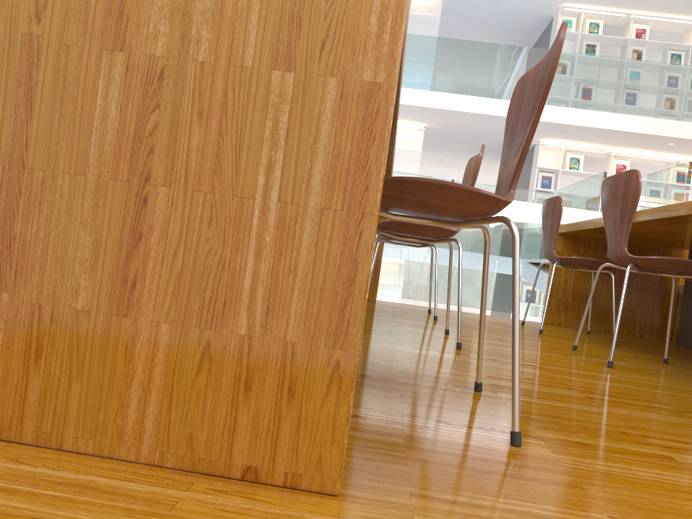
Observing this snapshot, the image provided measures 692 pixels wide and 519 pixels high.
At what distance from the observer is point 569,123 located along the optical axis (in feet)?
27.8

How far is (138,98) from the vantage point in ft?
2.34

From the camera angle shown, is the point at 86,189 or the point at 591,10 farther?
the point at 591,10

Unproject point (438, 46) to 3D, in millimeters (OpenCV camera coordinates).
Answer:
(1248, -2873, 8671)

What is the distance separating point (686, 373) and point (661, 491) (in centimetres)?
168

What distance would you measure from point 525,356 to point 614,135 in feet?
24.6

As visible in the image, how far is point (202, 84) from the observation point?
71 centimetres

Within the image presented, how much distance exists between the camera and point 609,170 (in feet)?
31.8

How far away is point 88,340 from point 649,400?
1.43 meters

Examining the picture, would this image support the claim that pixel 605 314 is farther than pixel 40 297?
Yes

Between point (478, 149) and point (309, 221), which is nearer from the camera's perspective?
point (309, 221)

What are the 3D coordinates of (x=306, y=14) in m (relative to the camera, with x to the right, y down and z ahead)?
(-0.04, -0.27, 0.70)

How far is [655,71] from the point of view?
27.9 feet

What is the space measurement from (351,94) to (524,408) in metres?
0.87

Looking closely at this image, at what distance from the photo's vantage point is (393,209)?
1215 mm

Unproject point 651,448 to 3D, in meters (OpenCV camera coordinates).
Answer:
(0.53, 0.33, 1.13)

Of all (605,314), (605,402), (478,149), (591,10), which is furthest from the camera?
(478,149)

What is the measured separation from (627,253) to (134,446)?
2.02 m

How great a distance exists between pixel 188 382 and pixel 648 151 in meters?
10.0

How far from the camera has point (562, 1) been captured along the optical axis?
9.43 m

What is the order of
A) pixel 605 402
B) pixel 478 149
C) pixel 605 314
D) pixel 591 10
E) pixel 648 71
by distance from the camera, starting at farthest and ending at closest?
pixel 478 149
pixel 591 10
pixel 648 71
pixel 605 314
pixel 605 402

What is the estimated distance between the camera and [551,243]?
3317 mm

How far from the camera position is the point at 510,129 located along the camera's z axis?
1.34m
